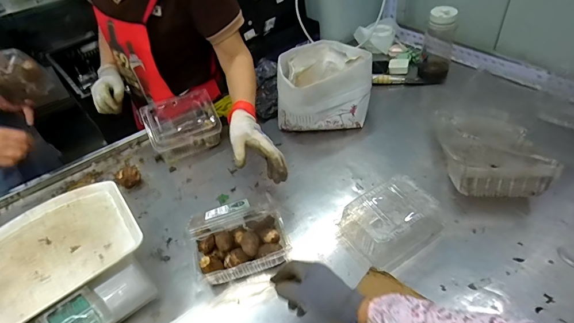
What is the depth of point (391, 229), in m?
0.592
